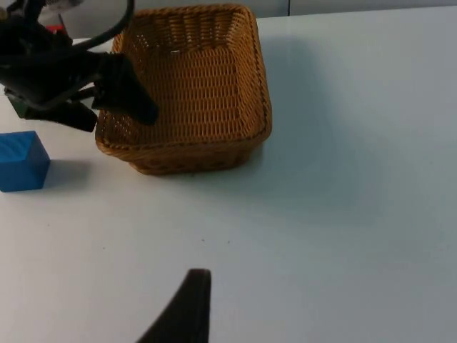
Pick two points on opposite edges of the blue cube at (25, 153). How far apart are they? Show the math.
Physical span ≈ 6.9 cm
Opposite edges: (25, 131), (25, 190)
Apparent span = 190 − 131 = 59 px
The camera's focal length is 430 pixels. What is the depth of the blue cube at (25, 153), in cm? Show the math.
Distance = focal length × physical span / apparent span = 430 × 6.9 / 59 = 50.3 cm
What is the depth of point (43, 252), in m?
0.464
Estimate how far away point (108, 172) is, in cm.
53.4
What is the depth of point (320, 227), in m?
0.461
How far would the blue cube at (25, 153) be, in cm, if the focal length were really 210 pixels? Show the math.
Distance = focal length × physical span / apparent span = 210 × 6.9 / 59 = 24.6 cm
